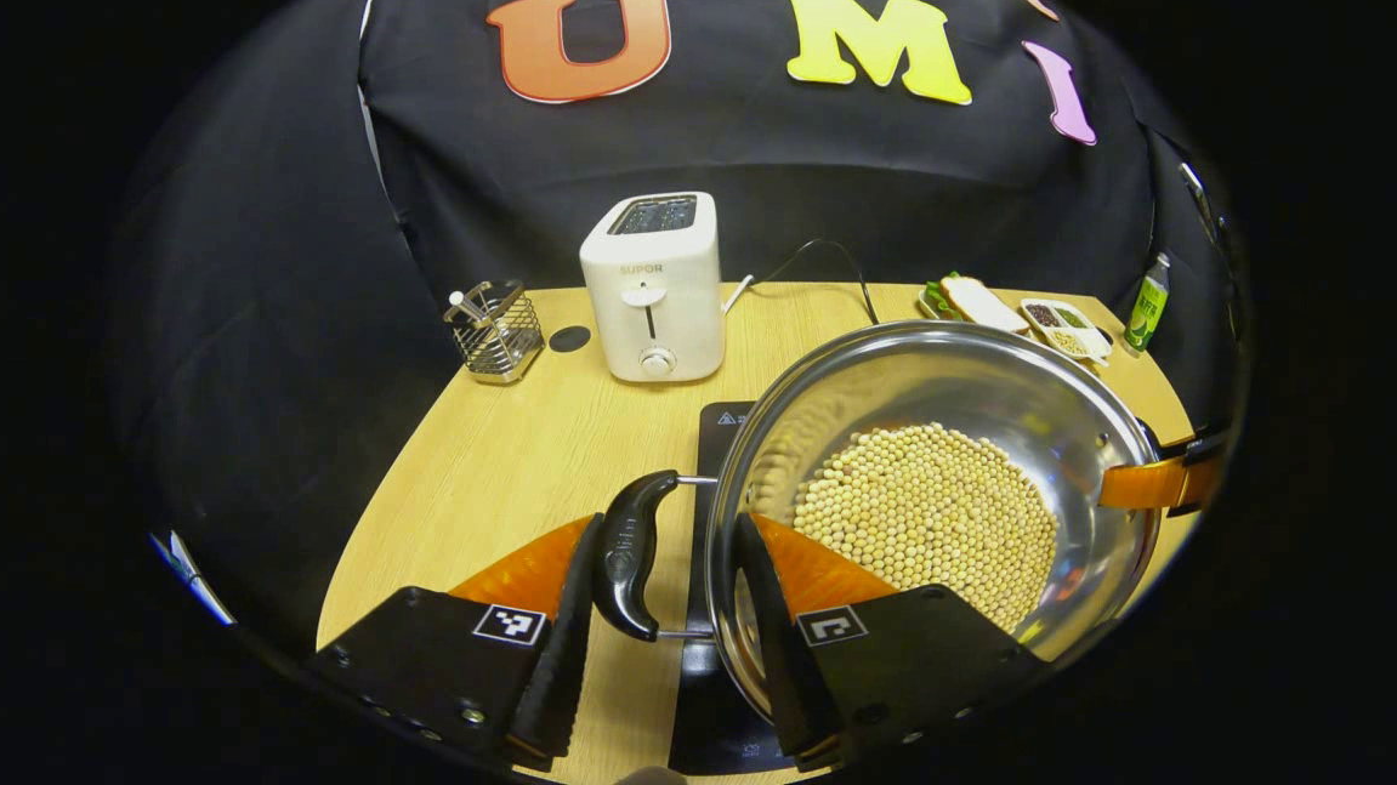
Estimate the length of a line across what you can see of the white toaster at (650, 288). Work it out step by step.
Physical size ≈ 11.5 cm
Edges: (587, 293), (721, 283)
Size in pixels = sqrt((721 - 587)^2 + (293 - 283)^2) = 134 px
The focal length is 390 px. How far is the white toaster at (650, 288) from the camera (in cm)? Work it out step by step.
Distance = focal length * physical size / size in pixels = 390 * 11.5 / 134 = 33.5 cm
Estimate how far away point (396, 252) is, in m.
0.516
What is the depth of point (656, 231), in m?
0.332
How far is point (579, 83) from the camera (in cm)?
42.4
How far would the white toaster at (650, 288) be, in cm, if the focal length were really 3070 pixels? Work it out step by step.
Distance = focal length * physical size / size in pixels = 3070 * 11.5 / 134 = 263.5 cm
